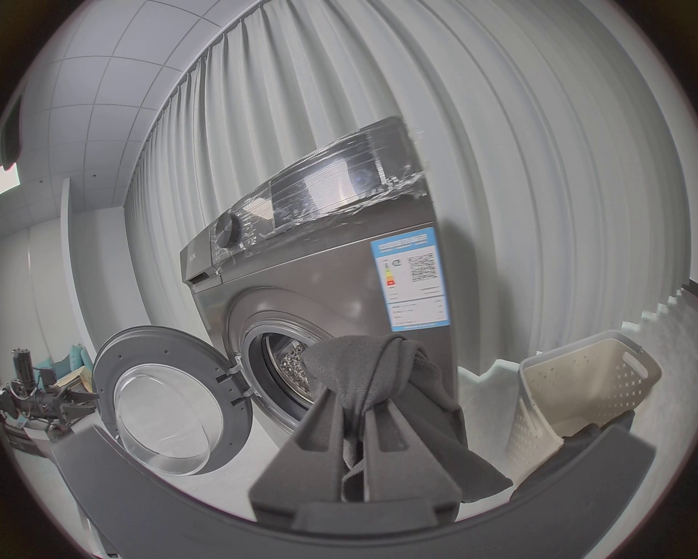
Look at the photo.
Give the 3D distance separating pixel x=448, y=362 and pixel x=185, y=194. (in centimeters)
182.0 cm

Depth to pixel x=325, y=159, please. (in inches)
7.9 in

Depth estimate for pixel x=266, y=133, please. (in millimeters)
799 mm

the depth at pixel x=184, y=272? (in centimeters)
40.2 cm

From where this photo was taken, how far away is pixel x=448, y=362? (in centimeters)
21.0 cm

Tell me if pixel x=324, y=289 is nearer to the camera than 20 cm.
No

